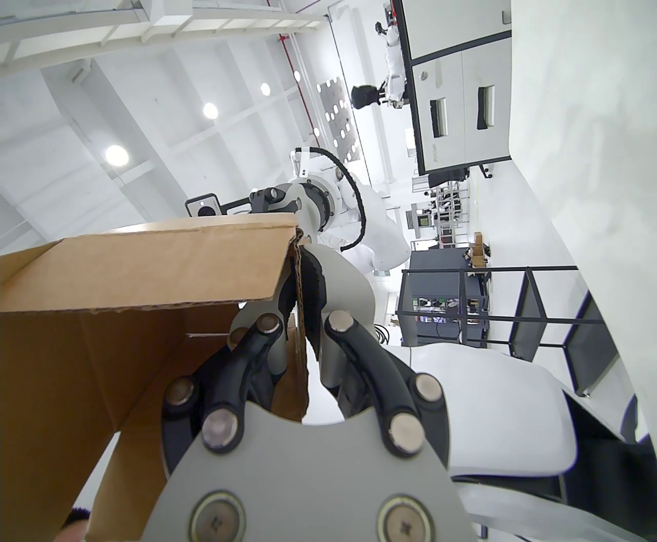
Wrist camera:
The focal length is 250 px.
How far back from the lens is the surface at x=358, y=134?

Maybe 711.5 cm.

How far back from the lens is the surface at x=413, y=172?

Maybe 723.8 cm.

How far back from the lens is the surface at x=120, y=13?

Maybe 310.2 cm.

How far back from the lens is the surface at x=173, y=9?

Maybe 333.5 cm.

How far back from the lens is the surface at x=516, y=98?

Maybe 44.0 cm.

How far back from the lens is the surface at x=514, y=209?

Maybe 299.9 cm.

